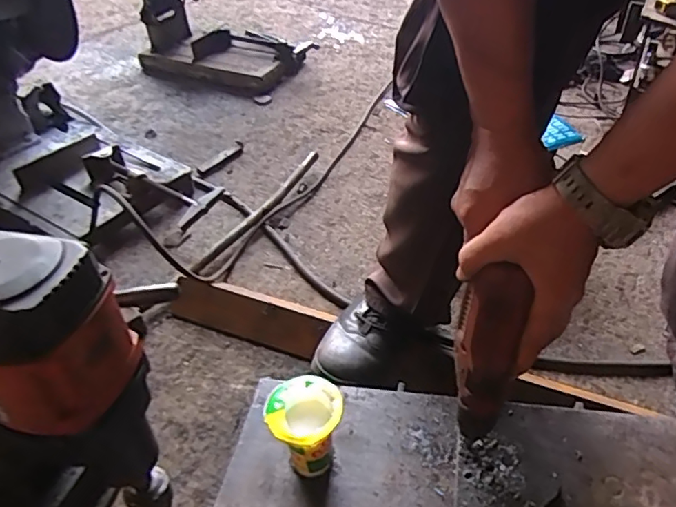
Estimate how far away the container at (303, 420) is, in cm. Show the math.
Edge pixels: (305, 375), (305, 478)
Real size ≈ 10.4 cm
Size in pixels = 478 - 375 = 103 px
Focal length ≈ 550 px
Distance from the camera = focal length · real size / size in pixels = 550 · 10.4 / 103 = 55.5 cm
